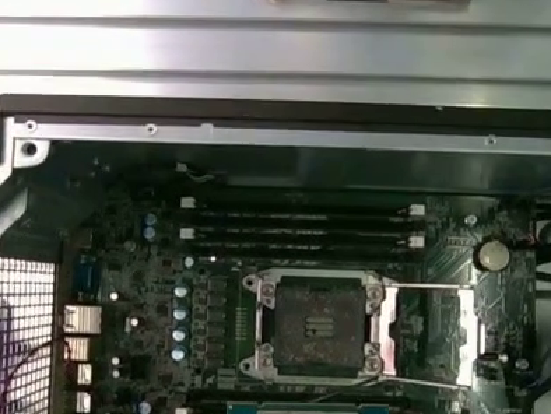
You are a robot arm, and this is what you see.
please estimate depth for the point at (69, 388) 34.3 centimetres
What's the camera depth reading for the point at (451, 332)? 36.2 centimetres
how far away is the point at (153, 232) from the camera in this shot 36.7 centimetres
What's the range from the camera to the point at (108, 225)? 37.4 centimetres
the depth at the point at (203, 140)? 22.9 centimetres
Checking: how far is the point at (203, 193) from my camera right now? 36.6 centimetres
